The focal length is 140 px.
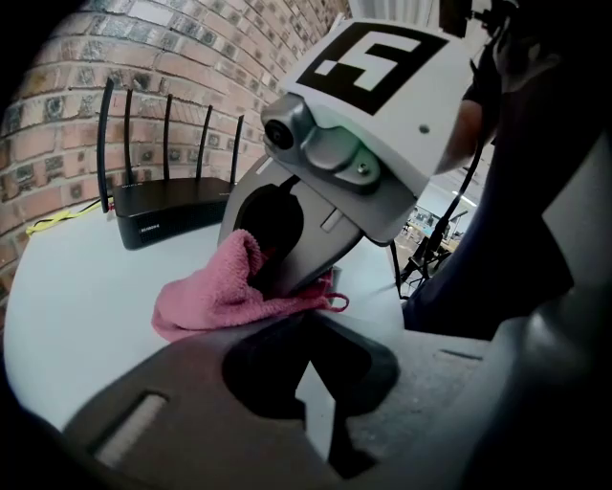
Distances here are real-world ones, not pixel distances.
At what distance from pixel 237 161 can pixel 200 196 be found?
0.42m

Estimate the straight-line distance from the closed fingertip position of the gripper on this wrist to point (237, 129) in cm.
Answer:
41.3

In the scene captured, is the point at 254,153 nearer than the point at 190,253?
No

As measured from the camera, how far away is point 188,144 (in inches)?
12.15

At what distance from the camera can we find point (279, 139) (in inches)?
3.22

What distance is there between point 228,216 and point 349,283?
6.78 inches

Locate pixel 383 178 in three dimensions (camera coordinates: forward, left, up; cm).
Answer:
(7.4, -4.6, 3.7)

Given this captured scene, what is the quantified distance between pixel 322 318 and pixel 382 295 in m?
0.16

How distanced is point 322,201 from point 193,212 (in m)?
0.19

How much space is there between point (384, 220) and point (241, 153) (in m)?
0.63

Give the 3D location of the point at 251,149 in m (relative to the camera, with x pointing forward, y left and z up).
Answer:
(0.537, 0.232, 0.392)

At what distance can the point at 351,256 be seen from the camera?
0.897 ft

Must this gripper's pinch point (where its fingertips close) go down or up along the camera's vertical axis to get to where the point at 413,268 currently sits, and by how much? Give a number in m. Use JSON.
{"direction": "down", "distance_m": 0.352}

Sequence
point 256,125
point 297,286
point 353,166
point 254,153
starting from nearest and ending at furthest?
point 353,166 < point 297,286 < point 256,125 < point 254,153

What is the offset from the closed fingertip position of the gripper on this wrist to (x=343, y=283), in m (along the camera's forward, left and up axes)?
(0.081, -0.045, -0.005)

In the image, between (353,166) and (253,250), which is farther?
(253,250)

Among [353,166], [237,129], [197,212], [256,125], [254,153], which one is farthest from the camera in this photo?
[254,153]

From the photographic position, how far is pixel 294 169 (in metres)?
0.10

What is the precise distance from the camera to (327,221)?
0.298ft

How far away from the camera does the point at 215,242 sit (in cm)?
18.3

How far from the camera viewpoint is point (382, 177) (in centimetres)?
7.4

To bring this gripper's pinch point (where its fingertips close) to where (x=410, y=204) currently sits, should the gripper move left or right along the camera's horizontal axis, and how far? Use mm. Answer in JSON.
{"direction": "right", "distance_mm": 51}

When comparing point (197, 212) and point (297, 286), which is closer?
point (297, 286)

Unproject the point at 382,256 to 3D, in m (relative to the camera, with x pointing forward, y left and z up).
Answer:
(0.325, -0.186, -0.036)

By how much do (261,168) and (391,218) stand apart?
104 mm

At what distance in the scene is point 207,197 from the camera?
0.20 m

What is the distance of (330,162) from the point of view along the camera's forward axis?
0.07 meters
